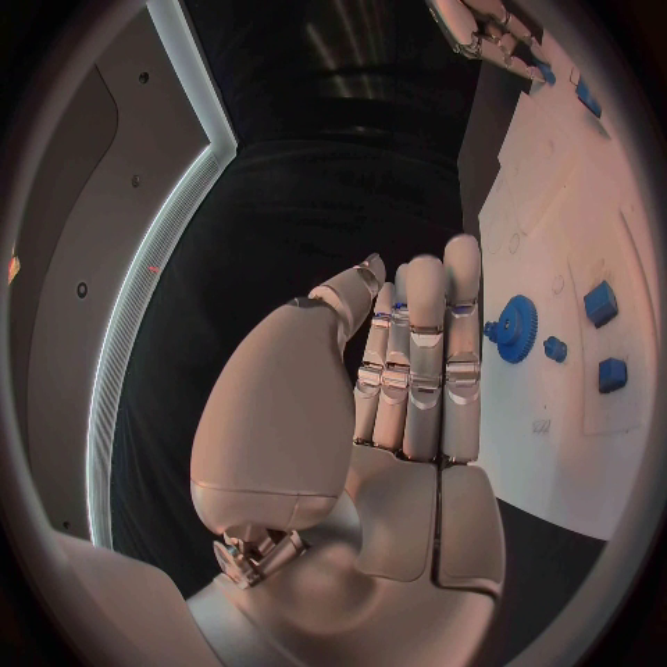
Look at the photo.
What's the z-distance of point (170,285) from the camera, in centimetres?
96.4 cm
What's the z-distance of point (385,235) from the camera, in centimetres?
74.1 cm
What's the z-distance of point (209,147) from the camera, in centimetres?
109.5 cm
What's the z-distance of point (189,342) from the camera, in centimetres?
81.6 cm
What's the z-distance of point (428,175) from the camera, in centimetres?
76.4 cm
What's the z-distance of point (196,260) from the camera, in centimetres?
96.2 cm
